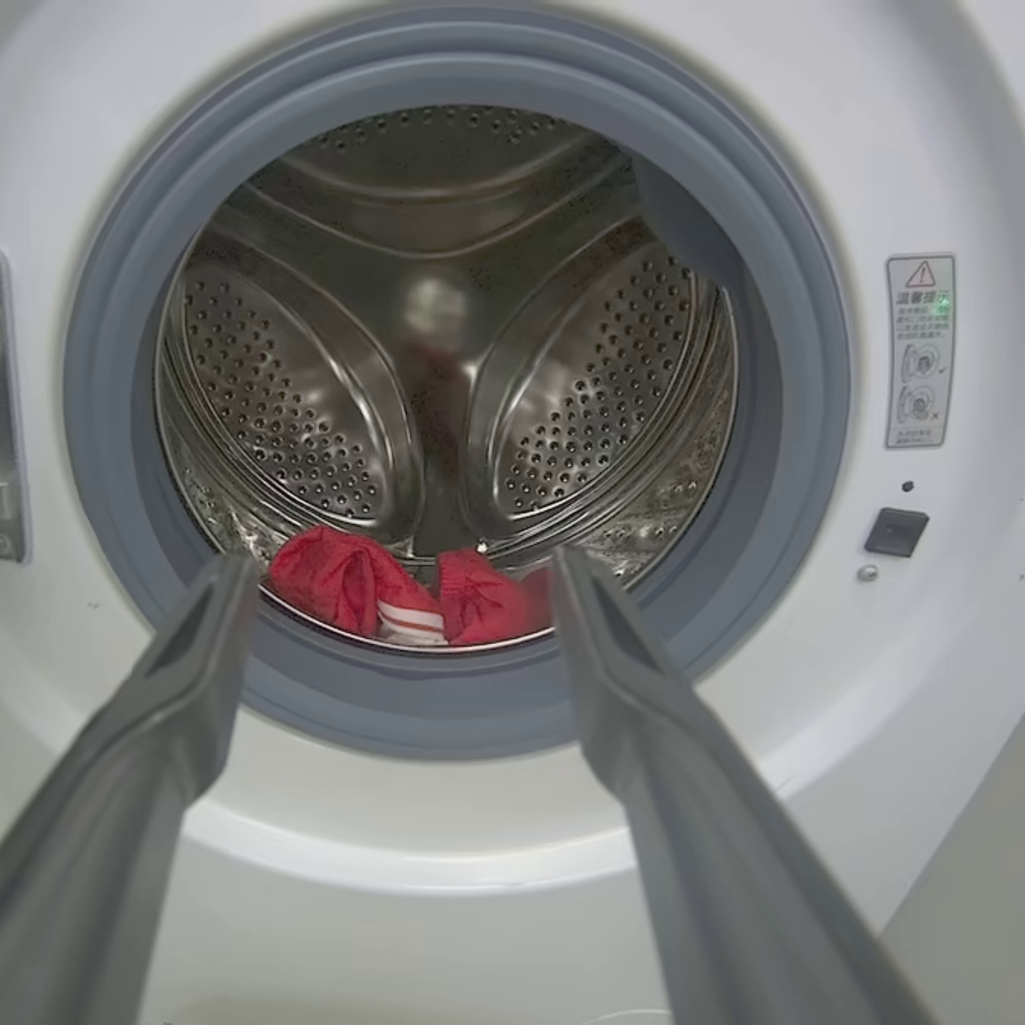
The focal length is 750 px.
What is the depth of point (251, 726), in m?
0.407
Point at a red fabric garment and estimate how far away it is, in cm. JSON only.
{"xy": [333, 571], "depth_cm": 48.6}
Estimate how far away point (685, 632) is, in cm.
37.0
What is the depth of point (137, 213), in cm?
29.1
